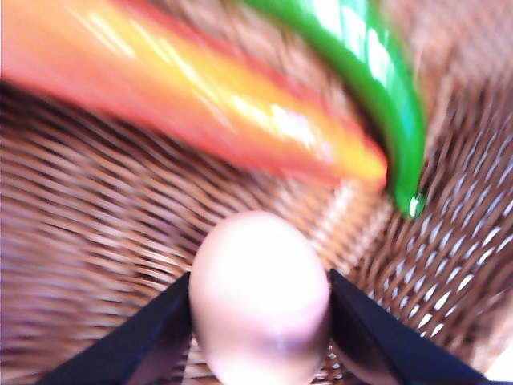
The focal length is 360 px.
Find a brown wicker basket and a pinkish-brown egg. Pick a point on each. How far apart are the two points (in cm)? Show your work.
Brown wicker basket: pixel (111, 204), depth ≈ 15.6 cm
Pinkish-brown egg: pixel (259, 292), depth ≈ 7.8 cm
Offset in the image plane ≈ 6.7 cm
Depth offset = 15.6 − 7.8 = 7.8 cm
Total distance = √(offset in the image plane² + depth offset²) = √(6.7² + 7.8²) = 10.3 cm
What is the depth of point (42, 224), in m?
0.153
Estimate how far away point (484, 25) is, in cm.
13.4
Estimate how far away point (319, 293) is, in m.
0.086
